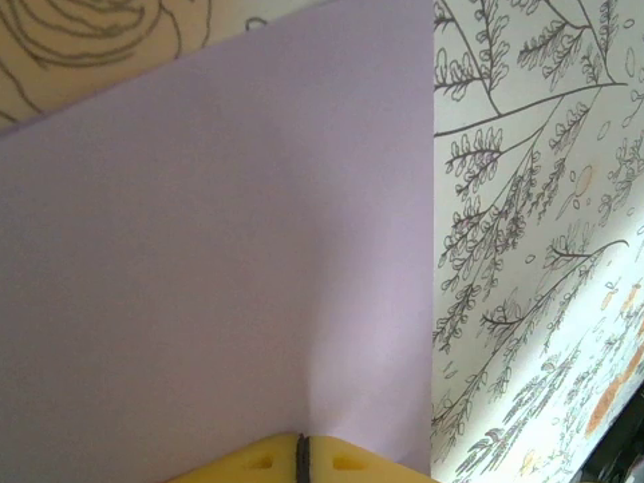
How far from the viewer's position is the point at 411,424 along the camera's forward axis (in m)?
0.123

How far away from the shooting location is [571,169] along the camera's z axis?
0.454ft

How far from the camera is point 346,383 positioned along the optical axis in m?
0.096

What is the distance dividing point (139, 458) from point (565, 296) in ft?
0.493

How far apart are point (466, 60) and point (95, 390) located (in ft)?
0.247

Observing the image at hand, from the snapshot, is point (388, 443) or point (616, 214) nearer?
point (388, 443)

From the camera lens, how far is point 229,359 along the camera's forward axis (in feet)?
0.236

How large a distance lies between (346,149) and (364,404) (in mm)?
55

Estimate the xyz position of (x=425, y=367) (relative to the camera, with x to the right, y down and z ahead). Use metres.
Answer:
(0.023, 0.028, 0.117)

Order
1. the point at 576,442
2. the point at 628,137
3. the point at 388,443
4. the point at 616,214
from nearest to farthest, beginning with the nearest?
the point at 388,443, the point at 628,137, the point at 616,214, the point at 576,442

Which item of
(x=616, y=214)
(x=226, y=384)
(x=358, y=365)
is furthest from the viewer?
(x=616, y=214)

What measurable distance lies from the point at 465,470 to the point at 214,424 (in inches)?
4.80

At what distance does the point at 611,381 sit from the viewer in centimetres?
28.9

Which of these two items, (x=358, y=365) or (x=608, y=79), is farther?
(x=608, y=79)

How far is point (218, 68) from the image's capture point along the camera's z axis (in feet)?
0.186

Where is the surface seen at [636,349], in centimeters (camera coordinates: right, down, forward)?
(18.3, 6.3, 30.9)

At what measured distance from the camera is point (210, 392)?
0.234ft

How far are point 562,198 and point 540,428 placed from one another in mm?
119

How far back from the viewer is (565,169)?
0.447 ft

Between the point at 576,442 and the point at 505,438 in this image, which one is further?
the point at 576,442

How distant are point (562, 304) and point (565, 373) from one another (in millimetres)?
53

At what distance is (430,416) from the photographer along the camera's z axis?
0.422 ft

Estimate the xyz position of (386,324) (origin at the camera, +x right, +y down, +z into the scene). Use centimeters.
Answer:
(1.2, 1.6, 9.9)
